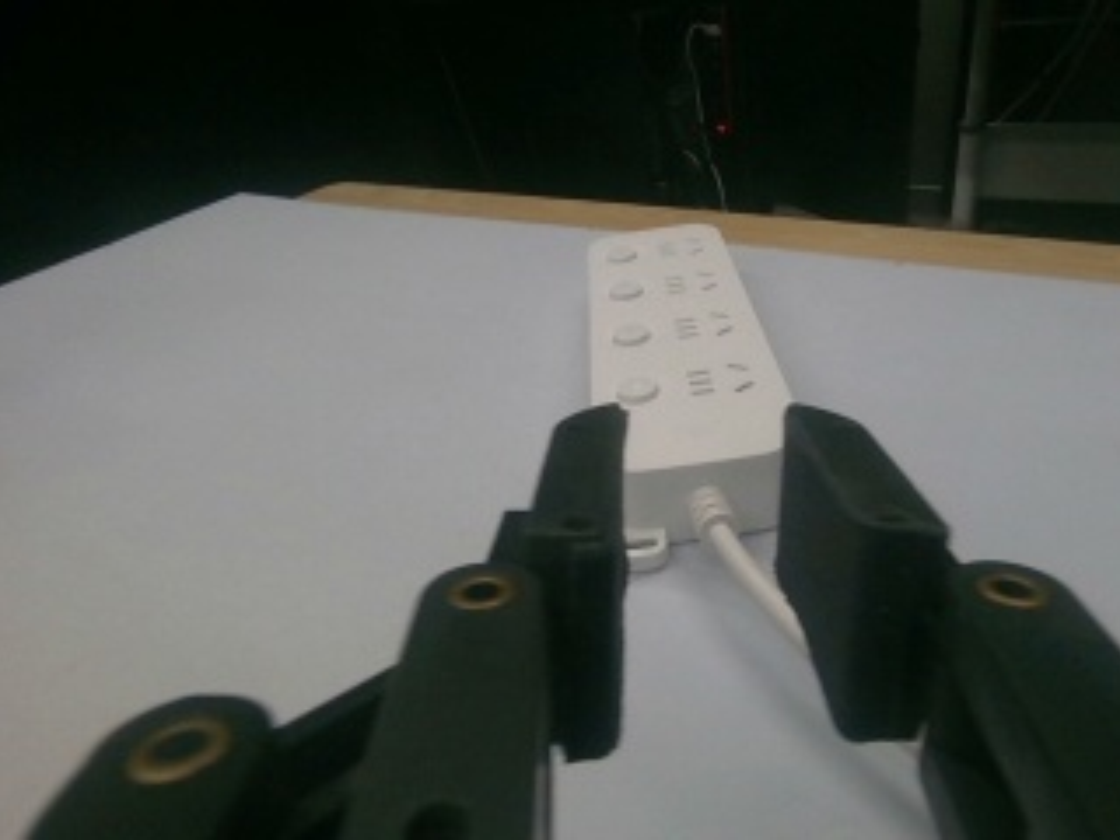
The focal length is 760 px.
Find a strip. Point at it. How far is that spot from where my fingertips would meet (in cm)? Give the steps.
Where the fingertips would meet: pixel (681, 478), depth ≈ 11.2 cm
Strip: pixel (677, 358), depth ≈ 28.3 cm
Forward = object depth - fingertip depth = 28.3 - 11.2 = 17.1 cm
Right of the fingertips ≈ 1.2 cm
Down from the fingertips ≈ -3.2 cm
Total distance = √(forward² + right² + down²) = √(17.1² + 1.2² + (-3.2)²) = 17.4 cm
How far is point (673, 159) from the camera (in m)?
1.966
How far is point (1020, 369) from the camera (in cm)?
30.6
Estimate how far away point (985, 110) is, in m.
1.509
